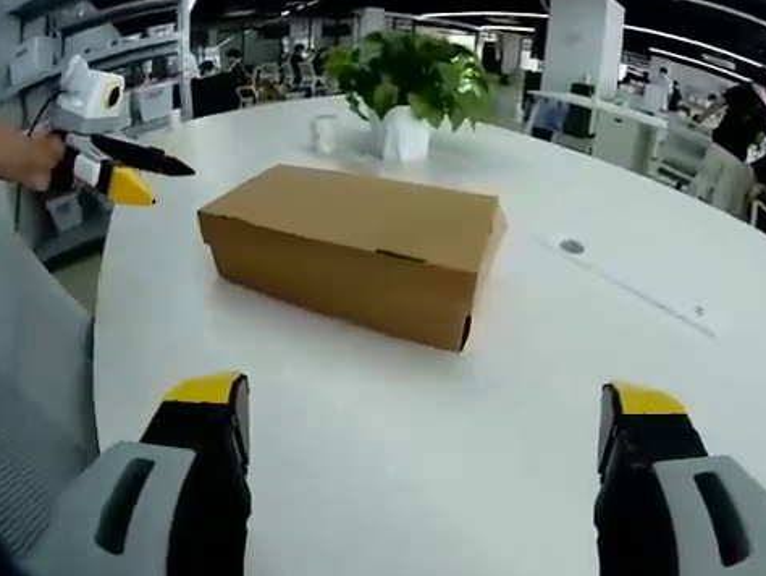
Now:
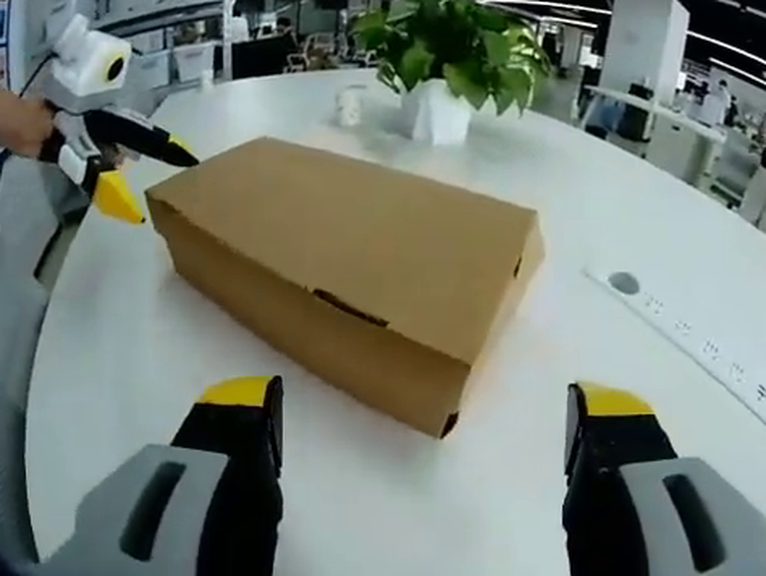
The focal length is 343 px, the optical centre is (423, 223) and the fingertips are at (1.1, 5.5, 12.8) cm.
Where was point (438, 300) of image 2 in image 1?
[448, 246]
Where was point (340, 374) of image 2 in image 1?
[372, 318]
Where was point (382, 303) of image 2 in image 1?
[414, 251]
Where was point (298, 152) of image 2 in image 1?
[311, 173]
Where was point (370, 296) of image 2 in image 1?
[406, 249]
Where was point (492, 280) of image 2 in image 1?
[477, 234]
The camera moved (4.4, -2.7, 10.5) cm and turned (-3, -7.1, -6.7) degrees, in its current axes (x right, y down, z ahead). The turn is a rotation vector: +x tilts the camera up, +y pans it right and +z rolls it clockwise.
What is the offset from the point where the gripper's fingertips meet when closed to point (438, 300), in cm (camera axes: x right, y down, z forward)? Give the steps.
Match in image 1: (448, 246)
Lens distortion: small
With the camera's turn undone = (448, 246) rotated by (3, 7.1, 6.7) degrees = (489, 234)
Shift in y = 234 - 300 = -66 px
Pixels from centre = 234 - 223 = 11 px
Depth = (focal length * move down - pixels from centre * move ahead) / shift = (343 * (-2.7) - 11 * 10.5) / (-66) = (-926.1 - 115.5) / (-66) = -1041.6 / (-66) = 15.8 cm
Right of the camera = (x - centre x) * depth / focal length = (438 - 423) * 15.8 / 343 = 0.7 cm
Down from the camera = (y - centre y) * depth / focal length = (300 - 223) * 15.8 / 343 = 3.5 cm
Offset = (right, down, depth) - fingertips = (0.7, 3.5, 15.8) - (1.1, 5.5, 12.8) = (-0.4, -2.0, 3.0) cm
Between the fingers? no
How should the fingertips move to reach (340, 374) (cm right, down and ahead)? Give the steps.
Match in image 1: (372, 318)
Lens distortion: too large to triangulate
Depth ~ 18.9 cm
Right of the camera ~ -5.1 cm
Down from the camera ~ 9.2 cm
Offset = (right, down, depth) - fingertips = (-5.1, 9.2, 18.9) - (1.1, 5.5, 12.8) = (-6.2, 3.7, 6.1) cm
Between the fingers? no
